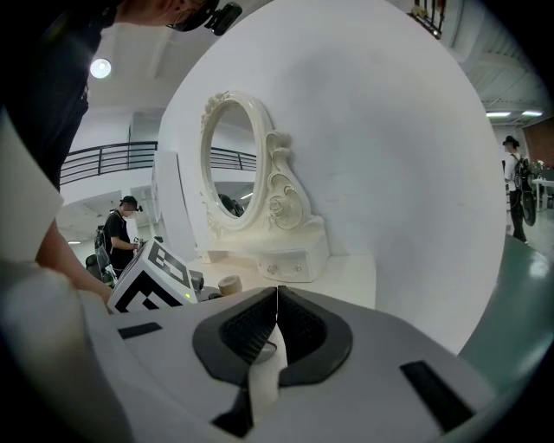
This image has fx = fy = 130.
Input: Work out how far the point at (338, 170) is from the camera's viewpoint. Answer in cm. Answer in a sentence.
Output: The point at (338, 170) sits about 31.1 centimeters away.
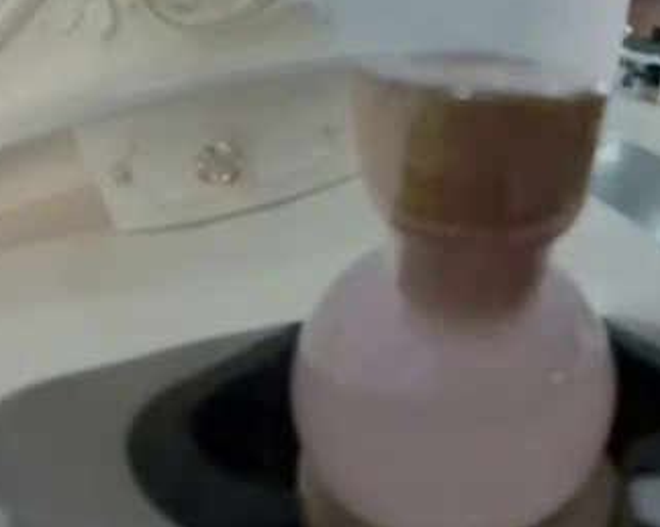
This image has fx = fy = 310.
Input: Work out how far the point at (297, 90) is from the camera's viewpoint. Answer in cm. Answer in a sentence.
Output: The point at (297, 90) sits about 15.5 centimeters away.
